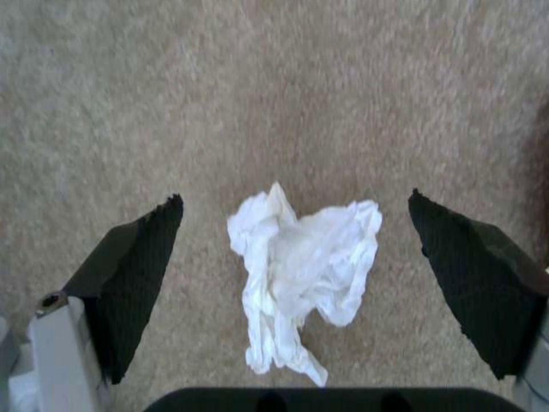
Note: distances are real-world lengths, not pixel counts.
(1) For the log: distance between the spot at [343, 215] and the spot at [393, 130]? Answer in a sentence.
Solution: Between the spot at [343, 215] and the spot at [393, 130], the distance is 5.2cm.
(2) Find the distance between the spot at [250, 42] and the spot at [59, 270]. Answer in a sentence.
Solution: The real-world distance between the spot at [250, 42] and the spot at [59, 270] is approximately 18.6cm.
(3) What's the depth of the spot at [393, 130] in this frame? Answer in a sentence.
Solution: Looking through the camera, the spot at [393, 130] is about 17.4cm away.
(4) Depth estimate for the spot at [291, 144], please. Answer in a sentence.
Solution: Looking through the camera, the spot at [291, 144] is about 18.2cm away.
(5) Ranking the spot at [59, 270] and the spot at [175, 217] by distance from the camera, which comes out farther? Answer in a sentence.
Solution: Of the spot at [59, 270] and the spot at [175, 217], the more distant from the viewpoint is the spot at [59, 270].
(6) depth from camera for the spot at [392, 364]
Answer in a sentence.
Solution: The camera is separated from the spot at [392, 364] by 18.3cm.
